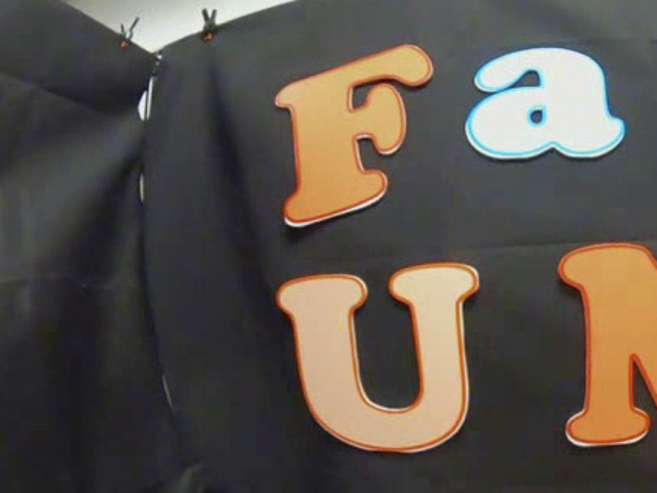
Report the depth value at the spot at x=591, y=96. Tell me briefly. Roughly 64.4 cm.
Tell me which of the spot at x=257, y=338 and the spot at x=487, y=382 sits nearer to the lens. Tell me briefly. the spot at x=487, y=382
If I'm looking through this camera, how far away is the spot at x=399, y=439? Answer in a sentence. That's 65.1 cm.
